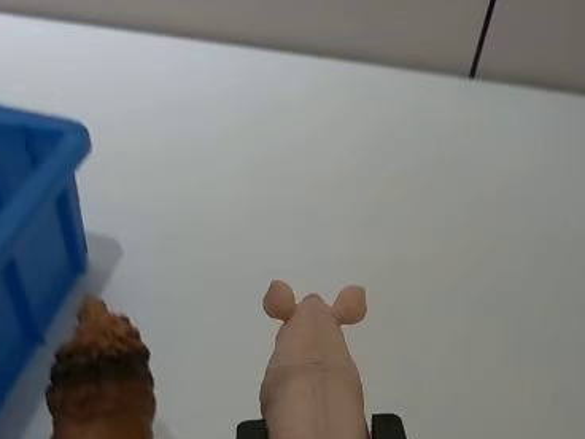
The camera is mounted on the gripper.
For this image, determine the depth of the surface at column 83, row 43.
49.8 cm
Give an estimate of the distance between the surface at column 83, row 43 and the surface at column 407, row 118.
25.5 cm
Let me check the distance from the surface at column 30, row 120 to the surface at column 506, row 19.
36.2 cm
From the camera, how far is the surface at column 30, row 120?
28.2 cm
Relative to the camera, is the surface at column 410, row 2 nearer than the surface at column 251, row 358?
no
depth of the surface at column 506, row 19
48.7 cm
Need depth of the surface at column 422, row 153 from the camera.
41.7 cm
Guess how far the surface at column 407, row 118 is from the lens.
44.8 cm
